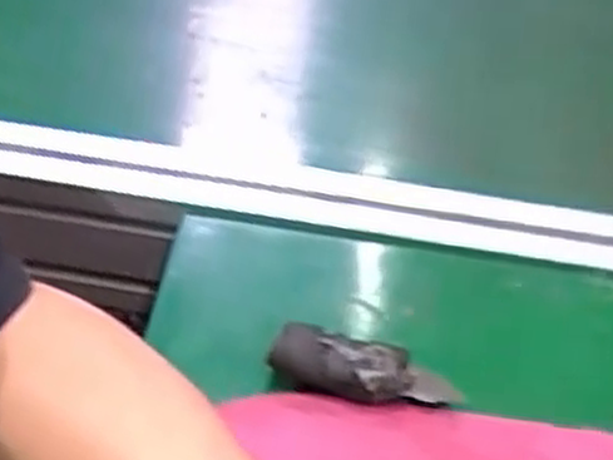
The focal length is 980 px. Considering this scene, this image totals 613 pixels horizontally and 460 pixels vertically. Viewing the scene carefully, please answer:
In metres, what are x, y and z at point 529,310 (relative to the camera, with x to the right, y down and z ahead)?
(0.094, 0.034, 0.431)

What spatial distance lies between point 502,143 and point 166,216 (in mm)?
1129

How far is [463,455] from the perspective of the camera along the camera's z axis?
0.365 meters

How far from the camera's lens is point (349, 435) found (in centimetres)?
36.7

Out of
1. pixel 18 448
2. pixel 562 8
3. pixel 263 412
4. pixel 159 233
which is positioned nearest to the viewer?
pixel 18 448

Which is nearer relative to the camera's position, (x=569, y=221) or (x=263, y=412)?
(x=263, y=412)

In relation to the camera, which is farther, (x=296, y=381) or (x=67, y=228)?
(x=67, y=228)

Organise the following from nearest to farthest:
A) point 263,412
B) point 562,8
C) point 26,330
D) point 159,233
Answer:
point 26,330, point 263,412, point 159,233, point 562,8

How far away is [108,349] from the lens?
1.074ft

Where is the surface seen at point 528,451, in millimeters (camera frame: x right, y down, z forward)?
(81, 82, 371)

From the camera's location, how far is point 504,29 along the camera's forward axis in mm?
1260

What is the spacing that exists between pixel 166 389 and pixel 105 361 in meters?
0.025

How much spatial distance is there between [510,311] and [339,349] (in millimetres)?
90

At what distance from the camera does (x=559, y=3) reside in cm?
114.3

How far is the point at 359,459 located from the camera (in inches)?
14.14

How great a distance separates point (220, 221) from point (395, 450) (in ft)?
0.458

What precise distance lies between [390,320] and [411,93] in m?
1.090

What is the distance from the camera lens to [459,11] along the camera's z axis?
1263 millimetres

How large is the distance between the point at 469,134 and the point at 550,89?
195 mm

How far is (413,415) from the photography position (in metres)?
0.373

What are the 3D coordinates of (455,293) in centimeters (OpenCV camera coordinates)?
(6.4, 2.8, 43.5)

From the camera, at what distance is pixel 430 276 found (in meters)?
0.445
